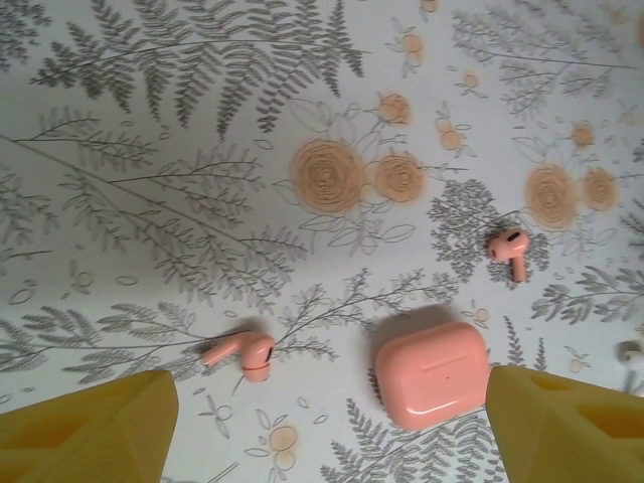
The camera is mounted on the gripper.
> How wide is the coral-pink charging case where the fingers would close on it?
My estimate is 58 millimetres.
